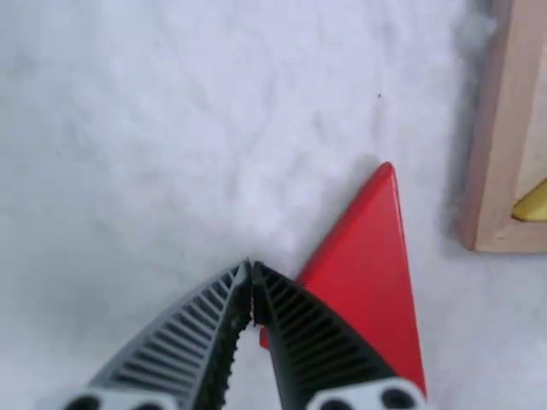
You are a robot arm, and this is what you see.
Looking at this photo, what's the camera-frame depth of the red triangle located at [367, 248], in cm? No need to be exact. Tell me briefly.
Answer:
11 centimeters from the camera.
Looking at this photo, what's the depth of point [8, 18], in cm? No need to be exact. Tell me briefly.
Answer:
10 centimeters from the camera.
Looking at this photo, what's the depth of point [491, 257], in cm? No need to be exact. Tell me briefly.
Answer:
12 centimeters from the camera.
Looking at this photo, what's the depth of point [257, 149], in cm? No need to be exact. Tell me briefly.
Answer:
11 centimeters from the camera.
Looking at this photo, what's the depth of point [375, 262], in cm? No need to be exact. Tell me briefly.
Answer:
11 centimeters from the camera.
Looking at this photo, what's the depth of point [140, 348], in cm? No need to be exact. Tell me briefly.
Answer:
9 centimeters from the camera.
